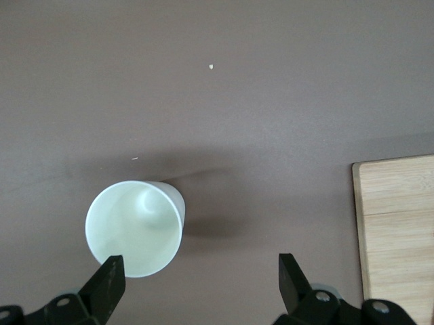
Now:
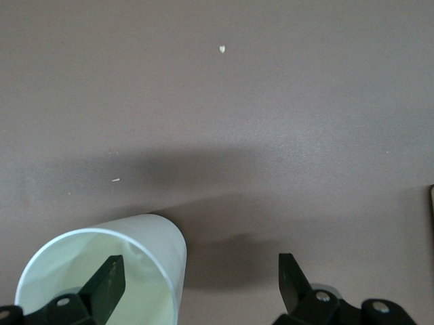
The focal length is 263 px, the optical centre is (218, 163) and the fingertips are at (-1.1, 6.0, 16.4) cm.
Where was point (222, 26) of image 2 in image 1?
[210, 49]
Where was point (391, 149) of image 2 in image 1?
[326, 138]
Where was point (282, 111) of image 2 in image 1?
[252, 111]
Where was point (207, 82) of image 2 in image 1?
[200, 90]
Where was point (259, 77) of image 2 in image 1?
[237, 87]
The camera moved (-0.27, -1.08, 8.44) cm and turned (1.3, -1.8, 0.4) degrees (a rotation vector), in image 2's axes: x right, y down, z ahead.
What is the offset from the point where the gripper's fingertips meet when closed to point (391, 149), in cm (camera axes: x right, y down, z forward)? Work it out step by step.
Same point in image 1: (326, 138)
Lens distortion: small
Without the rotation = (326, 138) rotated by (-1.3, 1.8, -0.4) degrees = (335, 143)
Parallax in x = 335 - 391 = -56 px
Pixels from centre = 335 - 218 = 117 px
Depth = (focal length * move right - pixels from centre * move ahead) / parallax = (263 * (-0.27) - 117 * 8.44) / (-56) = (-71.01 - 987.48) / (-56) = -1058.49 / (-56) = 18.9 cm
Right of the camera ~ 12.6 cm
Down from the camera ~ -1.0 cm
Offset = (right, down, depth) - fingertips = (12.6, -1.0, 18.9) - (-1.1, 6.0, 16.4) = (13.7, -7.0, 2.5) cm
Would the fingertips close on that exact spot? no
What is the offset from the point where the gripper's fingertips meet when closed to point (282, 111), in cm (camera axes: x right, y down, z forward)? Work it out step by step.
Same point in image 1: (252, 111)
Lens distortion: small
Without the rotation = (252, 111) rotated by (-1.3, 1.8, -0.4) degrees = (260, 117)
Parallax in x = 260 - 282 = -22 px
Pixels from centre = 260 - 218 = 42 px
Depth = (focal length * move right - pixels from centre * move ahead) / parallax = (263 * (-0.27) - 42 * 8.44) / (-22) = (-71.01 - 354.48) / (-22) = -425.49 / (-22) = 19.3 cm
Right of the camera = (x - centre x) * depth / focal length = (282 - 218) * 19.3 / 263 = 4.7 cm
Down from the camera = (y - centre y) * depth / focal length = (111 - 163) * 19.3 / 263 = -3.8 cm
Offset = (right, down, depth) - fingertips = (4.7, -3.8, 19.3) - (-1.1, 6.0, 16.4) = (5.8, -9.8, 2.9) cm
Would the fingertips close on that exact spot? no
